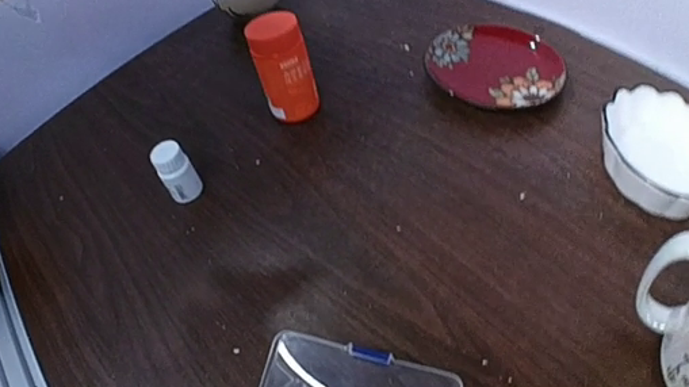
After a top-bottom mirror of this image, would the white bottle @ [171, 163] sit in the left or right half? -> left
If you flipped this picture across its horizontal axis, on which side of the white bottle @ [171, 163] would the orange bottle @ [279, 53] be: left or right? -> right
